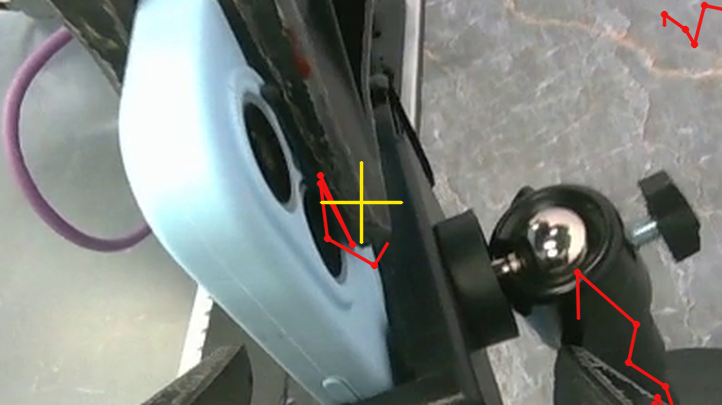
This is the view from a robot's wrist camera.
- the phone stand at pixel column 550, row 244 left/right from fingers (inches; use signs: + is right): +1.1
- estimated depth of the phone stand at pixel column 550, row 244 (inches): 5.3
